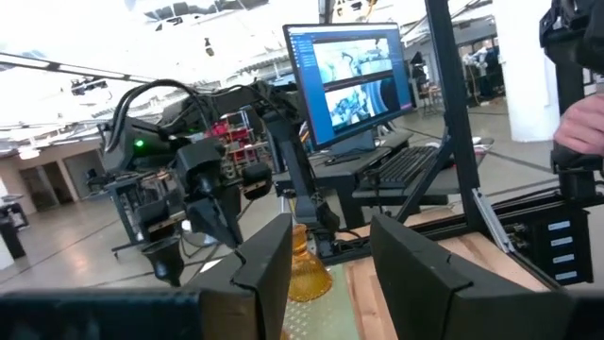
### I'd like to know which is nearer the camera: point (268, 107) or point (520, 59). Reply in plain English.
Closer: point (268, 107)

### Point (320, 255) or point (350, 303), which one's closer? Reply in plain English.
Point (350, 303), I think.

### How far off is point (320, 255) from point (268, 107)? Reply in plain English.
They're about 38.1 centimeters apart.

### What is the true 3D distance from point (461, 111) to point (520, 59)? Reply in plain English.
Looks like 362.5 centimeters.

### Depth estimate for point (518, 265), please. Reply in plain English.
The depth is 56.3 centimeters.

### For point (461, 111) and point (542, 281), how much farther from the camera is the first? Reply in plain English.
16.1 centimeters farther.

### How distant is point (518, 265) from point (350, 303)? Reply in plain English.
Roughly 38.8 centimeters in a straight line.

